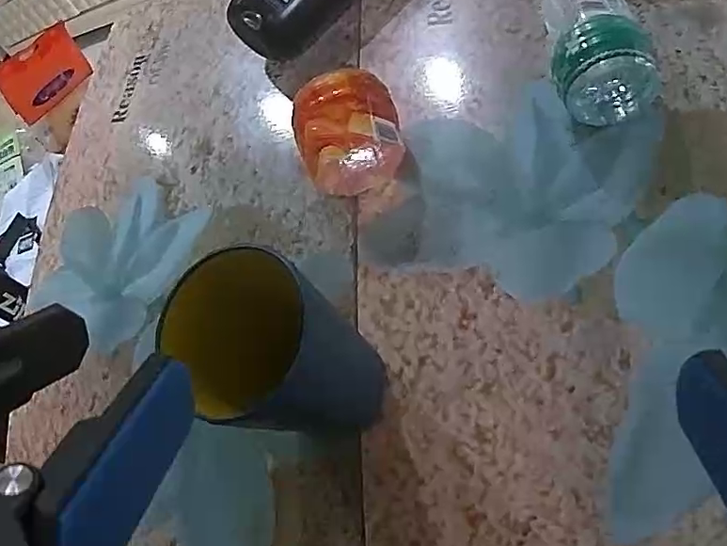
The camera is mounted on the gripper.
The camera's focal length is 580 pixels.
Seen from the camera, of the orange jar at (346, 122) and the cup at (268, 352) the further one is the orange jar.
The orange jar at (346, 122) lies at a distance from the cup at (268, 352) of about 136 mm.
The width across the orange jar at (346, 122) works out to 62 mm.
